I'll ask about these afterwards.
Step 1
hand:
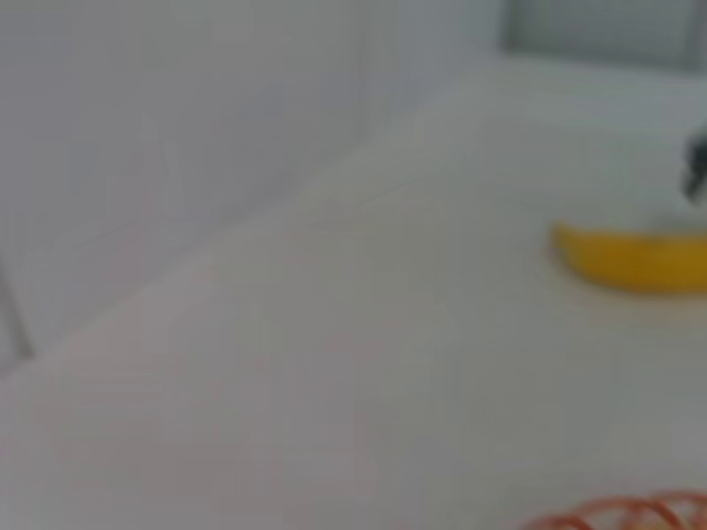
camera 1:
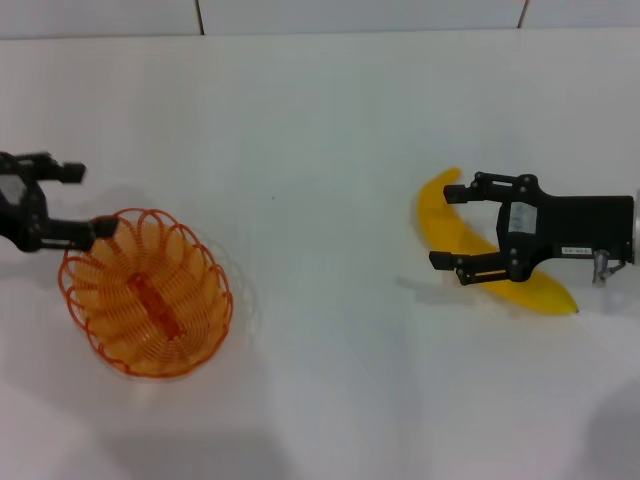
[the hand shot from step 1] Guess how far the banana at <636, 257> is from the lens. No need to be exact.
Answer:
17 inches.
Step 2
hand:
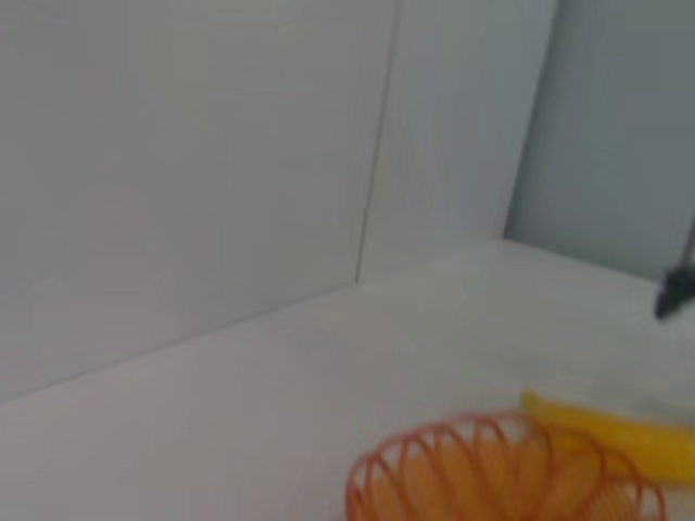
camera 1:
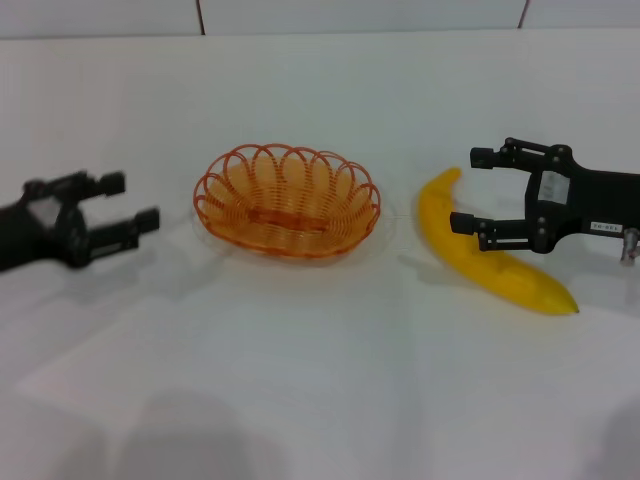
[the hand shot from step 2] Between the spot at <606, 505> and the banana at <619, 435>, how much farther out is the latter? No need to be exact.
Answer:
3 inches.
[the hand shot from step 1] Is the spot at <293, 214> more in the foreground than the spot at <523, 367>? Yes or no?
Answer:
No.
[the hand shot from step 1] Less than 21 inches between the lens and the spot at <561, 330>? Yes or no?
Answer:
Yes.
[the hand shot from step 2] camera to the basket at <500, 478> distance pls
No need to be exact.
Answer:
14 inches.
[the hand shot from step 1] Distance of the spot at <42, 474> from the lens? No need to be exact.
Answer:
13 inches.
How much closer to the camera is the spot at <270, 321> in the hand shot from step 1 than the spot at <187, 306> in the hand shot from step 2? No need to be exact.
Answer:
3 inches.
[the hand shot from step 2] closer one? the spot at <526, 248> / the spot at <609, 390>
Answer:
The spot at <609, 390>.
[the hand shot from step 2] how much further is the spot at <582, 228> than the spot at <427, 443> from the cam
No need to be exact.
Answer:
21 inches.
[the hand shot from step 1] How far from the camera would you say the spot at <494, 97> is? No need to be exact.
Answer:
29 inches.
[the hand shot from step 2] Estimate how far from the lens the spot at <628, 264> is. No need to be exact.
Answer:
35 inches.
